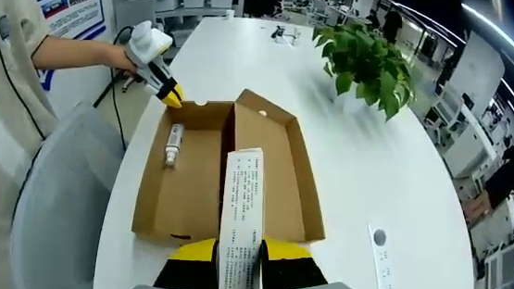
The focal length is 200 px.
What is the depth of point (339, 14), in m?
4.128
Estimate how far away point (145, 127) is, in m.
0.479
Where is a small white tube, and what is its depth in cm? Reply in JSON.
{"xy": [174, 142], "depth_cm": 41.4}
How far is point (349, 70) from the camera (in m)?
0.441
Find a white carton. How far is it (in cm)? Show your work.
Location: (242, 220)
Opposite edges: (220, 229), (262, 231)
Span in the image = √((262 − 220)² + (231 − 229)²) = 42 px
Actual span ≈ 2.7 cm
Depth = focal length × actual span ÷ span in the image = 200 × 2.7 ÷ 42 = 12.9 cm
